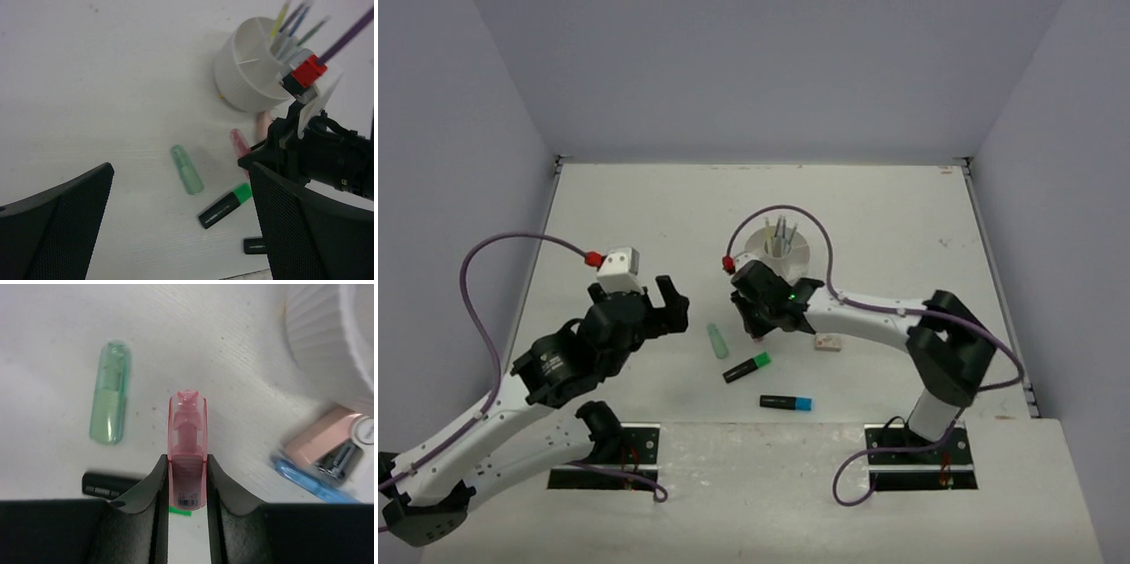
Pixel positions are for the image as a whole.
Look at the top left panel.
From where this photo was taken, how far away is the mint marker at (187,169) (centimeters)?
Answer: ~36.9cm
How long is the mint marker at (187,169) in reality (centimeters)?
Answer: ~8.5cm
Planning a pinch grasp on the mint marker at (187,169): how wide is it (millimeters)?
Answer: ~28mm
